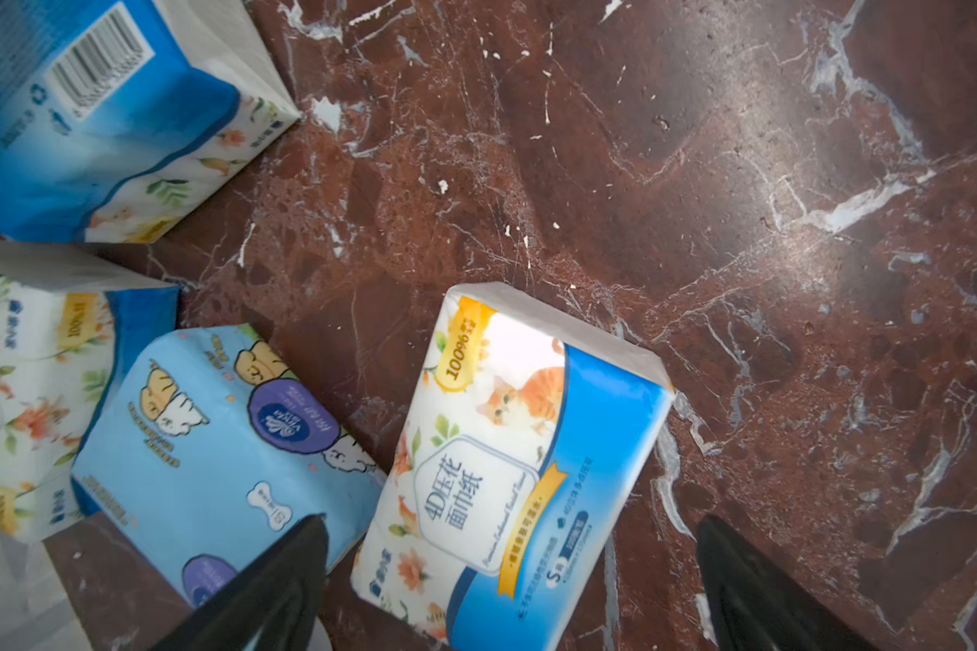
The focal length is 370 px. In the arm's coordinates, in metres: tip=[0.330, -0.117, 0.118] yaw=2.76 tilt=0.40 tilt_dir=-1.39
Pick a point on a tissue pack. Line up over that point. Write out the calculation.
Tissue pack: at (540, 408)
Going straight down, the gripper lands at: (541, 463)
Error right in the image ≈ 0.000 m
Error up in the image ≈ 0.018 m
Image right, in the arm's axes = (cos(yaw), sin(yaw)) = (cos(2.76), sin(2.76)) = (-0.928, 0.372)
Image up, in the arm's axes = (-sin(yaw), cos(yaw)) = (-0.372, -0.928)
Move = error right · image right + error up · image up = 0.000 · (-0.928, 0.372) + 0.018 · (-0.372, -0.928) = (-0.007, -0.017) m
Goal = tip + move = (0.330, -0.117) + (-0.007, -0.017) = (0.323, -0.134) m
Distance to move = √((-0.007)² + (-0.017)²) = 0.018 m
Lined up before the move (within 0.02 m)? 0.018 < 0.02, so yes
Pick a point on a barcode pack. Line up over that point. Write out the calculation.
Barcode pack: at (146, 100)
Going straight down, the gripper lands at: (541, 463)
Error right in the image ≈ -0.165 m
Error up in the image ≈ 0.129 m
Image right, in the arm's axes = (cos(yaw), sin(yaw)) = (cos(2.76), sin(2.76)) = (-0.928, 0.372)
Image up, in the arm's axes = (-sin(yaw), cos(yaw)) = (-0.372, -0.928)
Move = error right · image right + error up · image up = -0.165 · (-0.928, 0.372) + 0.129 · (-0.372, -0.928) = (0.105, -0.181) m
Goal = tip + move = (0.330, -0.117) + (0.105, -0.181) = (0.435, -0.298) m
Distance to move = √(0.105² + (-0.181)²) = 0.209 m
Lined up before the move (within 0.02 m)? 0.209 ≥ 0.02, so no
